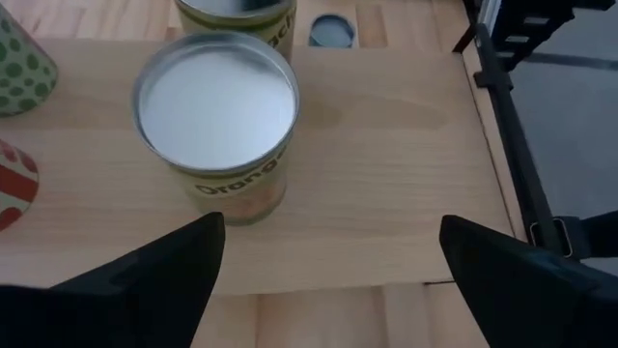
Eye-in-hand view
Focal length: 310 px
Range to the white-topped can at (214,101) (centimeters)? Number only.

12.9

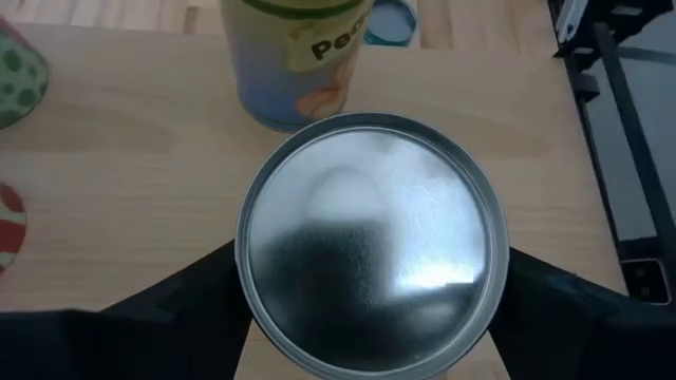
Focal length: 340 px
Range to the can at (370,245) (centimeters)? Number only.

8.6

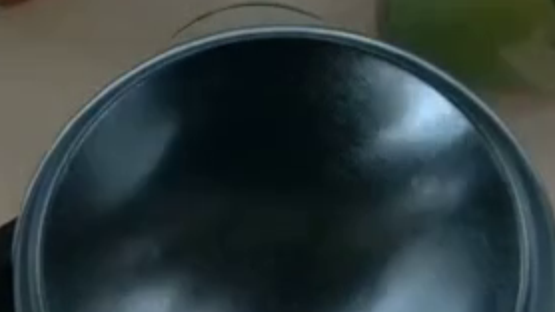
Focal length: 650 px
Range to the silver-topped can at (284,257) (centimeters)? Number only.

8.2

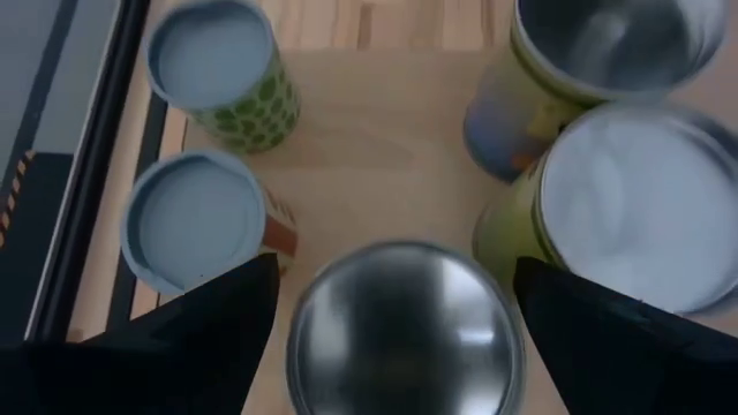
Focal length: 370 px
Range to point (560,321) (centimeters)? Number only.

8.6

